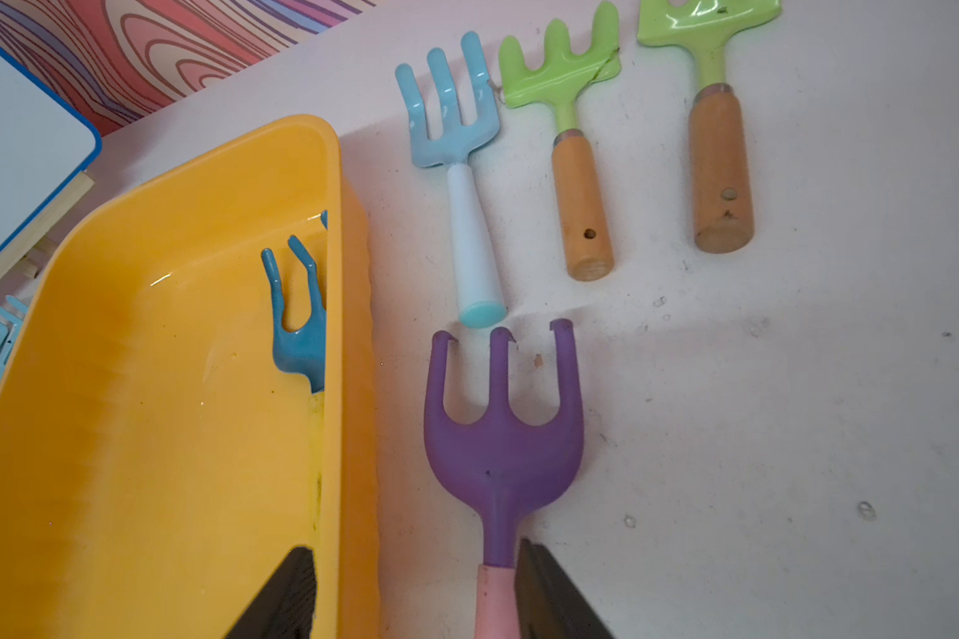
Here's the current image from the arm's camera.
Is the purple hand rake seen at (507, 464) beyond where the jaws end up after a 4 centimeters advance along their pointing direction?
Yes
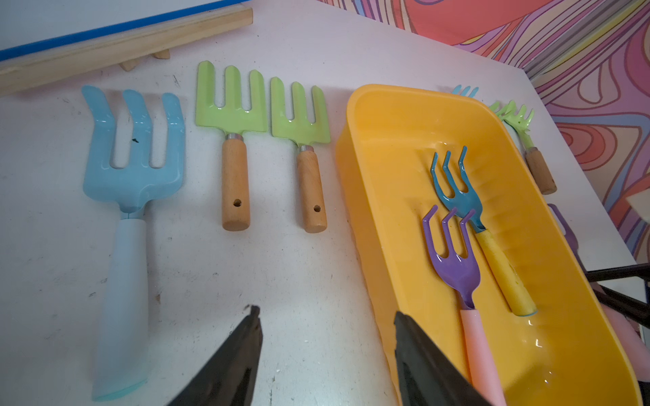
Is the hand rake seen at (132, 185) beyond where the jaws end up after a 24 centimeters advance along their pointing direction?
No
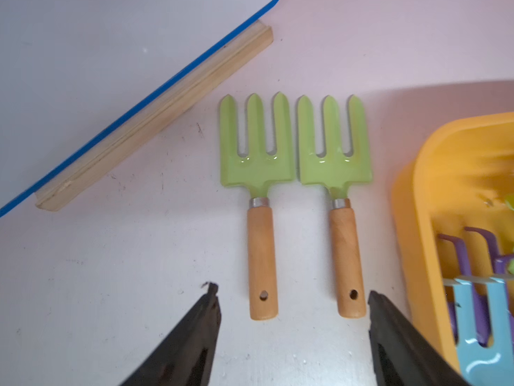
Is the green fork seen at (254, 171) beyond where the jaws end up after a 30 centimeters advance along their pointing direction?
No
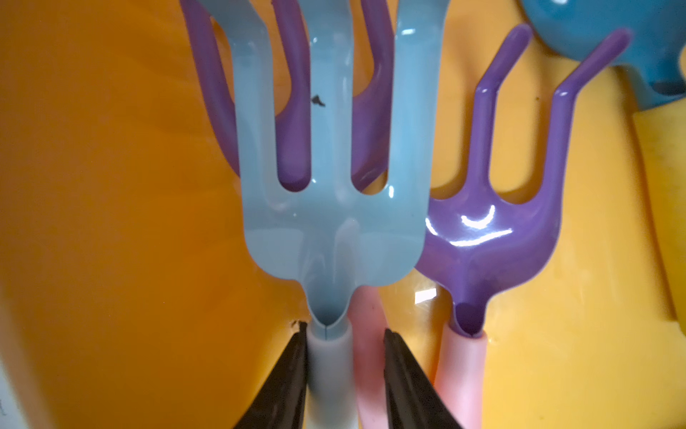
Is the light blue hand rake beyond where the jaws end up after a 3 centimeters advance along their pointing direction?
No
